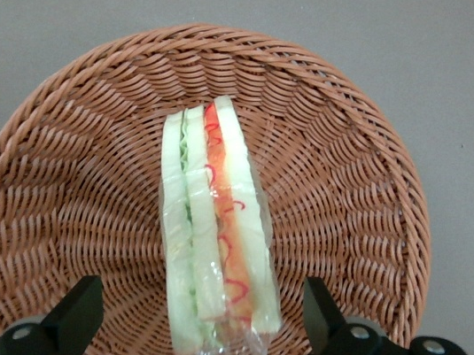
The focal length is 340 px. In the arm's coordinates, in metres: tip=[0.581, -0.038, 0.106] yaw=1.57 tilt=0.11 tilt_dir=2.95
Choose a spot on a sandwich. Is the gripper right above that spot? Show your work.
Sandwich: pixel (214, 230)
Where the gripper would land: (205, 282)
Offset right in the image ≈ 0.005 m
Offset up in the image ≈ 0.026 m
Image right, in the arm's axes = (cos(yaw), sin(yaw)) = (cos(1.57), sin(1.57)) = (0.001, 1.000)
Image up, in the arm's axes = (-sin(yaw), cos(yaw)) = (-1.000, 0.001)
Move = offset right · image right + offset up · image up = 0.005 · (0.001, 1.000) + 0.026 · (-1.000, 0.001) = (-0.026, 0.005) m
New position = tip + move = (0.581, -0.038) + (-0.026, 0.005) = (0.555, -0.033) m
Length of the move = √((-0.026)² + 0.005²) = 0.026 m
Lined up (within 0.02 m)? 0.026 ≥ 0.02, so no
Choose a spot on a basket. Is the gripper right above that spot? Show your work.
Basket: pixel (60, 176)
Where the gripper would land: (205, 282)
Offset right in the image ≈ -0.107 m
Offset up in the image ≈ 0.047 m
Image right, in the arm's axes = (cos(yaw), sin(yaw)) = (cos(1.57), sin(1.57)) = (0.001, 1.000)
Image up, in the arm's axes = (-sin(yaw), cos(yaw)) = (-1.000, 0.001)
Move = offset right · image right + offset up · image up = -0.107 · (0.001, 1.000) + 0.047 · (-1.000, 0.001) = (-0.047, -0.107) m
New position = tip + move = (0.581, -0.038) + (-0.047, -0.107) = (0.534, -0.145) m
Length of the move = √((-0.047)² + (-0.107)²) = 0.117 m
Lined up (within 0.02 m)? 0.117 ≥ 0.02, so no
